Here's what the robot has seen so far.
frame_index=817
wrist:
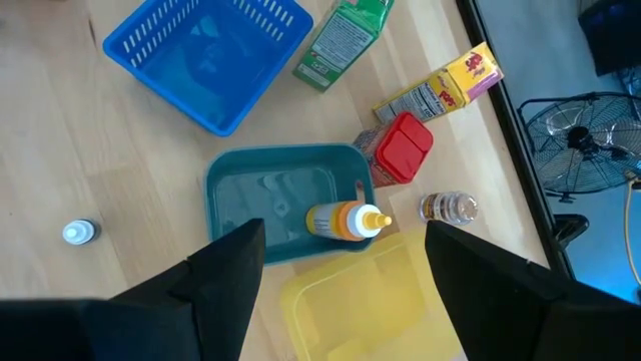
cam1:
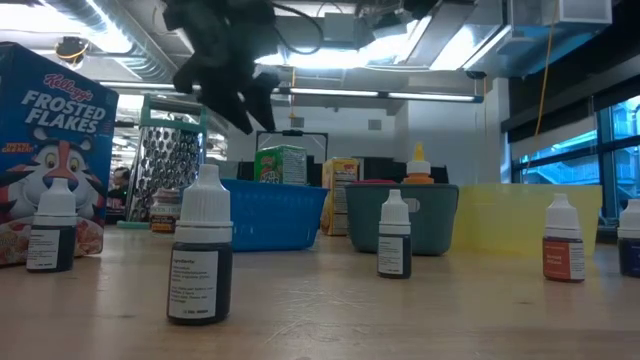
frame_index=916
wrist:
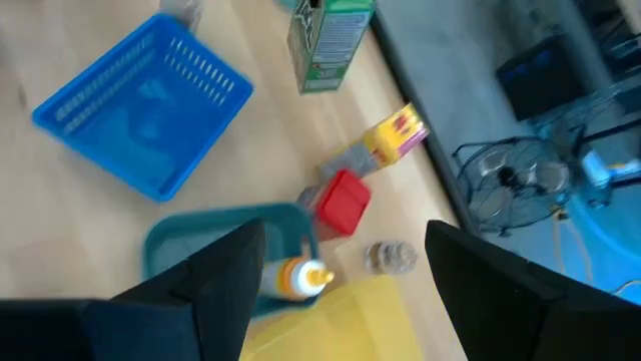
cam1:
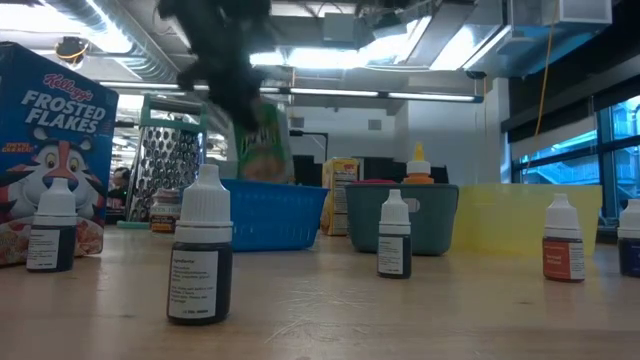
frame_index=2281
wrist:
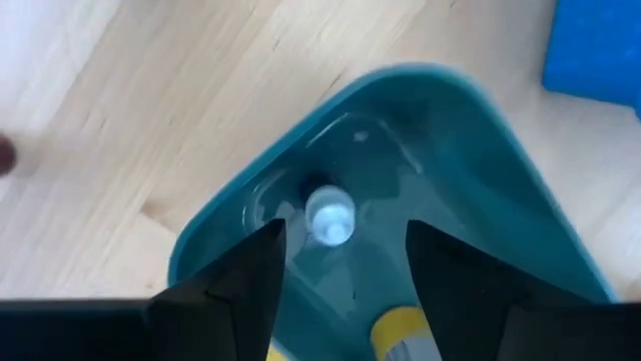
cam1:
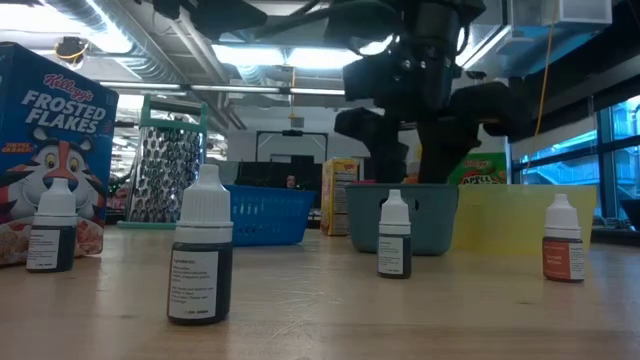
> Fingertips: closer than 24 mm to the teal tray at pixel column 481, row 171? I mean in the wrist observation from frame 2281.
no
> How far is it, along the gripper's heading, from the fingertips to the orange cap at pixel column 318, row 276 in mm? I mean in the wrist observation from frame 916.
125 mm
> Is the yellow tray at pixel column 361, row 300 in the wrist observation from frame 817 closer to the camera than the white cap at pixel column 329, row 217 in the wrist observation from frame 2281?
no
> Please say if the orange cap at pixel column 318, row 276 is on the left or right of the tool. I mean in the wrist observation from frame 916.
left
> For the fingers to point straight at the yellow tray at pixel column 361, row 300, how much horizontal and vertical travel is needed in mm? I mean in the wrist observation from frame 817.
37 mm to the right, then 200 mm down
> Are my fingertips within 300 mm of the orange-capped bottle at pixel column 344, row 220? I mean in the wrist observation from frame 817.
yes
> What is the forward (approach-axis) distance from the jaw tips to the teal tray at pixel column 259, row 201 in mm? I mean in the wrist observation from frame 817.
205 mm
